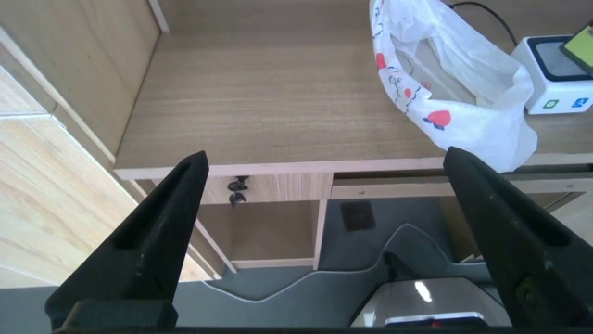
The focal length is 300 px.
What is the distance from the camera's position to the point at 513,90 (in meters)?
0.440

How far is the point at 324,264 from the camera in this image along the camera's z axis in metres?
1.063

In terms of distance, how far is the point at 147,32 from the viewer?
1.812 feet

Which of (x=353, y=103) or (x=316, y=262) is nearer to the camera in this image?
(x=353, y=103)

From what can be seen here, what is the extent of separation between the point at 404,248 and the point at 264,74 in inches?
32.60

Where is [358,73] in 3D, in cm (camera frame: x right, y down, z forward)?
(10.9, -17.6, 53.7)

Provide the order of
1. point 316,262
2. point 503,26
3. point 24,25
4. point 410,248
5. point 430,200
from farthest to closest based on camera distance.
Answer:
point 430,200, point 410,248, point 316,262, point 503,26, point 24,25

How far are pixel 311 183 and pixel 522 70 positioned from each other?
363 millimetres

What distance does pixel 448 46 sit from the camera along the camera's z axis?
545mm

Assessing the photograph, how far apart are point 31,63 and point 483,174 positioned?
40.0cm

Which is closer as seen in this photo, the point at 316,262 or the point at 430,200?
the point at 316,262

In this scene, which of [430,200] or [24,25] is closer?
[24,25]

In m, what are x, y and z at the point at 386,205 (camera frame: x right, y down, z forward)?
(0.347, 0.117, 1.173)

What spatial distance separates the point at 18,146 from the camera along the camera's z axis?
37.7 centimetres

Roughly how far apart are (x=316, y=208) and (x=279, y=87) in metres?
0.340

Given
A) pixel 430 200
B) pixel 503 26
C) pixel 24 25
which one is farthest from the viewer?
pixel 430 200

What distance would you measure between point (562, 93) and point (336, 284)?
79.9cm

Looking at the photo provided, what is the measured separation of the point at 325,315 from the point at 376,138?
0.723 meters

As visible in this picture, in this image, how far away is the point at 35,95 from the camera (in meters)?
0.320

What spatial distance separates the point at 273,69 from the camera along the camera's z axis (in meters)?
0.543

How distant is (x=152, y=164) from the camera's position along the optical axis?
17.13 inches

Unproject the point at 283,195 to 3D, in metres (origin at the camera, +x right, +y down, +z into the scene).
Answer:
(-0.022, 0.036, 0.543)

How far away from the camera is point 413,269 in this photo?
1.053 meters
